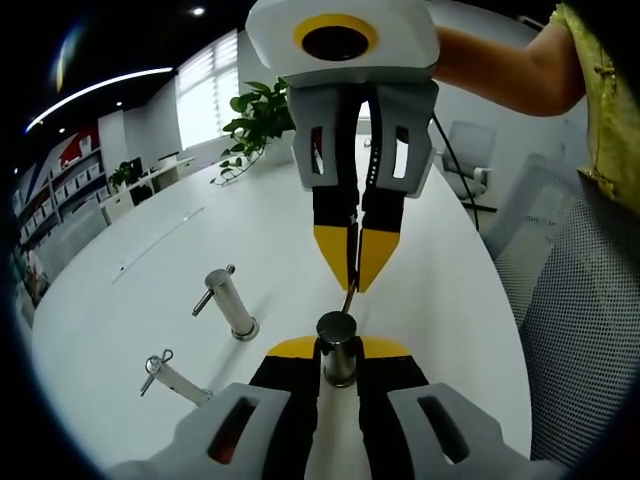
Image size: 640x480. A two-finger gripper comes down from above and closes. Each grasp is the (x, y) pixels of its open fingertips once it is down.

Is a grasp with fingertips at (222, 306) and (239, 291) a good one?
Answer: No

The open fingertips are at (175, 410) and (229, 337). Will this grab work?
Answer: No

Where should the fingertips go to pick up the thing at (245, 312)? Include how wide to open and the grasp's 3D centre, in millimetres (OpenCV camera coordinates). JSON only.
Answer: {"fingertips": [[201, 345], [253, 283]], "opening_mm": 70, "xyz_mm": [-81, 52, 141]}

